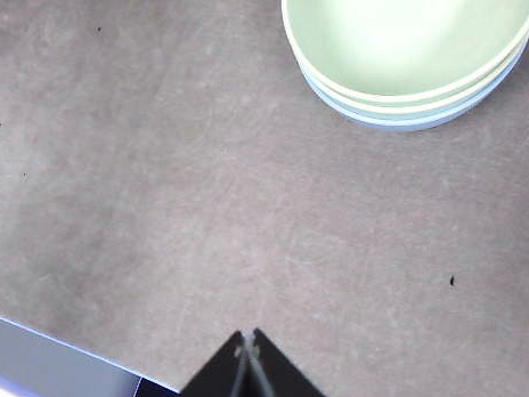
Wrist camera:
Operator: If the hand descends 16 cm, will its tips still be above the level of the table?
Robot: Yes.
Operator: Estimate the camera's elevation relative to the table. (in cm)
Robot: 34.5 cm.
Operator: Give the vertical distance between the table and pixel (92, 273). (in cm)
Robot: 0.0 cm.
